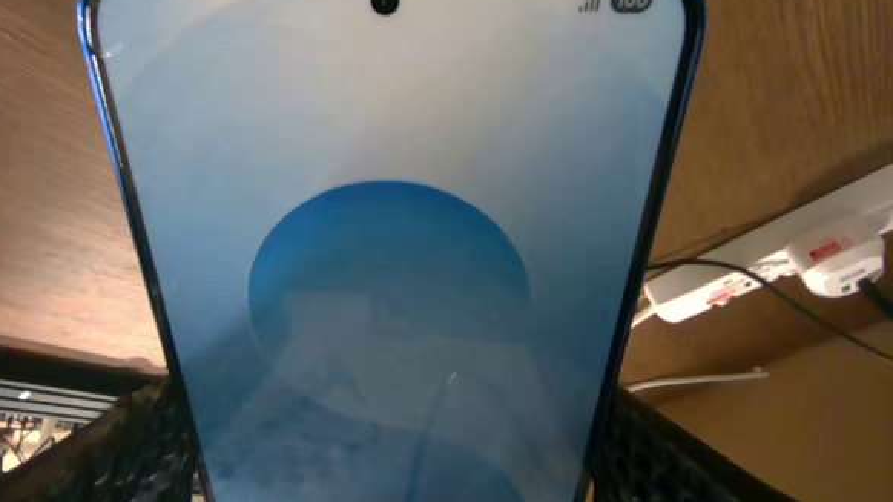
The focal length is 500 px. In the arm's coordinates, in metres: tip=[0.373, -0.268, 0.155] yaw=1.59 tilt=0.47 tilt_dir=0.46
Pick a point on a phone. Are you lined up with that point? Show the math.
Phone: pixel (393, 122)
Where the gripper would land: (397, 407)
Gap right in the image ≈ 0.003 m
Gap up in the image ≈ 0.054 m
Image right, in the arm's axes = (cos(yaw), sin(yaw)) = (cos(1.59), sin(1.59)) = (-0.019, 1.000)
Image up, in the arm's axes = (-sin(yaw), cos(yaw)) = (-1.000, -0.019)
Move = gap right * image right + gap up * image up = 0.003 * (-0.019, 1.000) + 0.054 * (-1.000, -0.019) = (-0.054, 0.002) m
Goal = tip + move = (0.373, -0.268) + (-0.054, 0.002) = (0.319, -0.266) m
Distance to move = sqrt((-0.054)^2 + 0.002^2) = 0.054 m
Lined up (within 0.02 m)? 0.054 >= 0.02, so no
